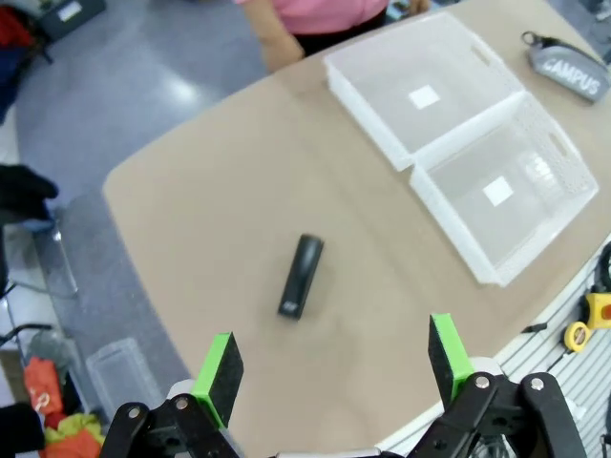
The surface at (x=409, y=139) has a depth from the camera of 537 mm.
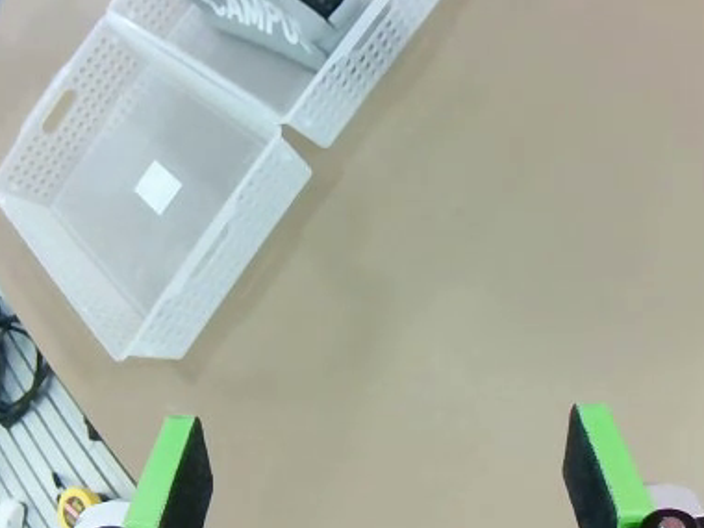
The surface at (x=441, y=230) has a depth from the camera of 481 mm.
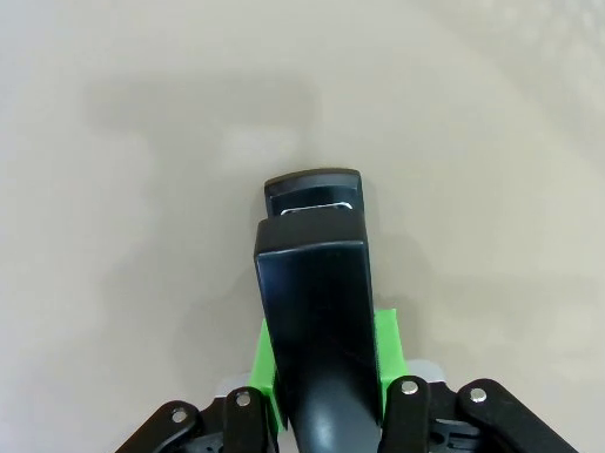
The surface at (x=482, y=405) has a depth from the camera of 93 mm.
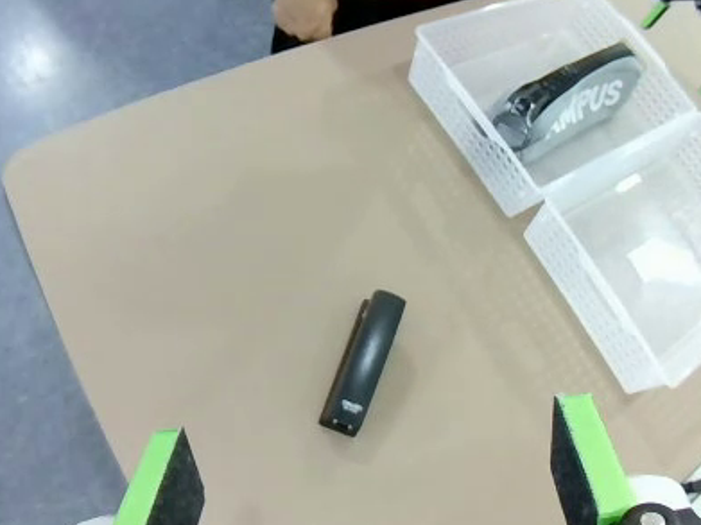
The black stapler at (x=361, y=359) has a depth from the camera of 514 mm.
